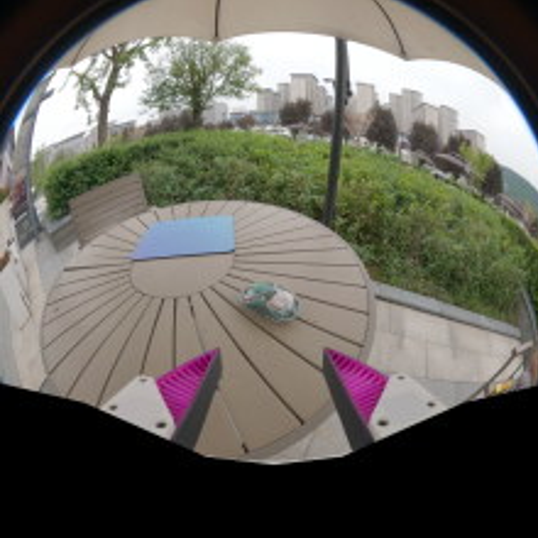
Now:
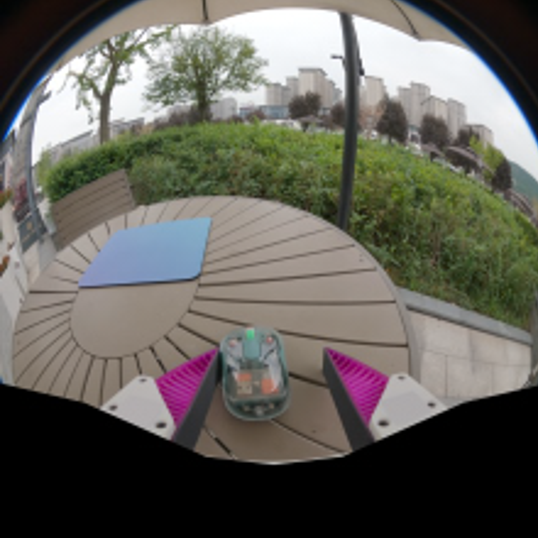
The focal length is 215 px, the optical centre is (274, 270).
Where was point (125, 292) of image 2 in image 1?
[180, 260]
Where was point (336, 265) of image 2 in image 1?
[321, 246]
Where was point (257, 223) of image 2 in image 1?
[266, 220]
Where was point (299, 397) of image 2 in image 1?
[305, 306]
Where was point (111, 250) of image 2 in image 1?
[153, 236]
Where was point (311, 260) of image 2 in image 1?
[305, 243]
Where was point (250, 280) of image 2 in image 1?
[268, 252]
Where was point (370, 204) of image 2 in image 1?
[353, 209]
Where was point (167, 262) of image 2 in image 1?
[208, 243]
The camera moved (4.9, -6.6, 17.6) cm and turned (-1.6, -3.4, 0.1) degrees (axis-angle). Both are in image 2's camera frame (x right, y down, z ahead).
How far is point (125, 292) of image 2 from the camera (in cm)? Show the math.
Match in image 1: (180, 260)
Lens distortion: too large to triangulate
Depth ≈ 26.9 cm
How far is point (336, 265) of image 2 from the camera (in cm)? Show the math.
Match in image 1: (321, 246)
Lens distortion: small
Corrected for the turn = (321, 246) rotated by (1.6, 3.4, -0.1) degrees = (335, 239)
Shift in y = 239 - 265 = -26 px
Pixels from centre = 239 - 270 = -31 px
Depth = (focal length * move down - pixels from centre * move ahead) / shift = (215 * (-6.6) - (-31) * 17.6) / (-26) = (-1419 - (-545.6)) / (-26) = -873.4 / (-26) = 33.6 cm
